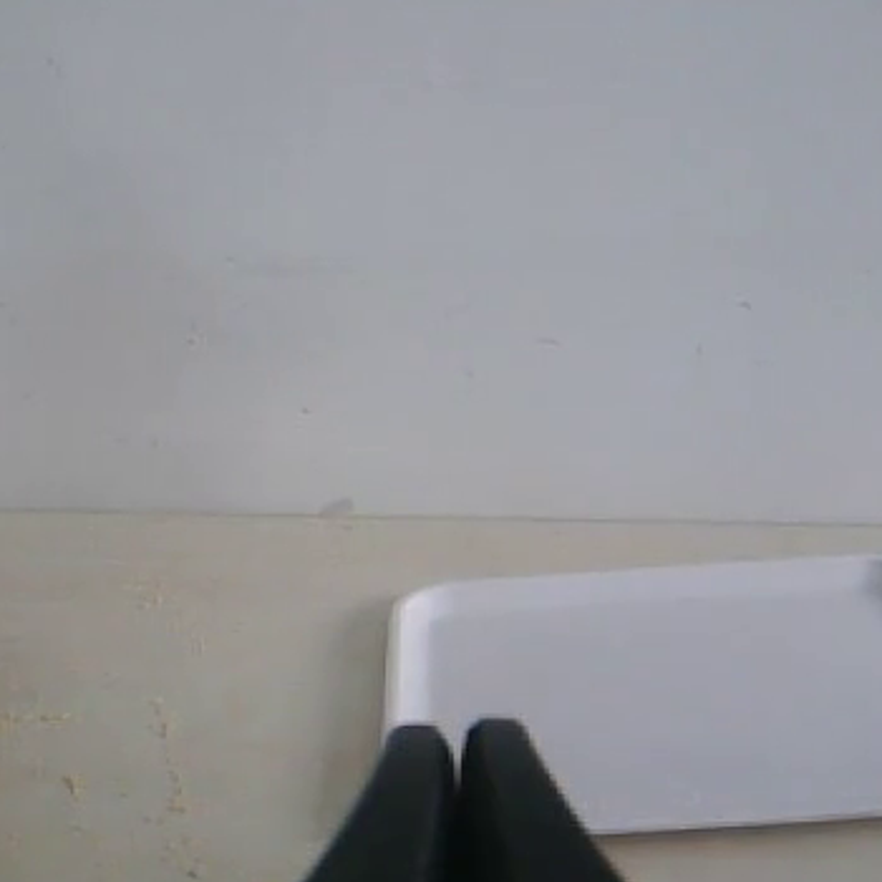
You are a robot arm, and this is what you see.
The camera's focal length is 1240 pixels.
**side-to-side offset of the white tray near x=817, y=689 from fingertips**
0.157 m to the right

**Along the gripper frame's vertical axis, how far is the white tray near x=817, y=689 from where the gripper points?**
0.199 m down

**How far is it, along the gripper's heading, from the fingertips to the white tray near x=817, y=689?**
0.367 m

